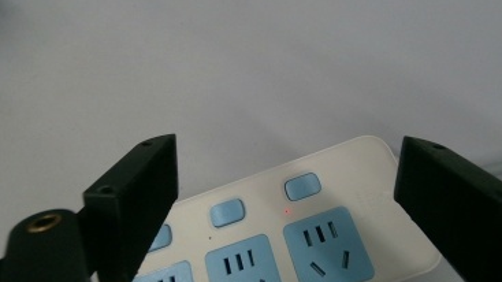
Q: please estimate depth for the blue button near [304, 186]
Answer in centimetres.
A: 15.4 cm
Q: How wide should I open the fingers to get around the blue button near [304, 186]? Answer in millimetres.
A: 11 mm
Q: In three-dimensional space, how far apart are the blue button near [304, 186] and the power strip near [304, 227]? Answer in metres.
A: 0.020 m
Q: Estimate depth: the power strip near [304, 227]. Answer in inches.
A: 5.7 in
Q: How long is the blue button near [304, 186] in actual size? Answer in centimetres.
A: 1.8 cm
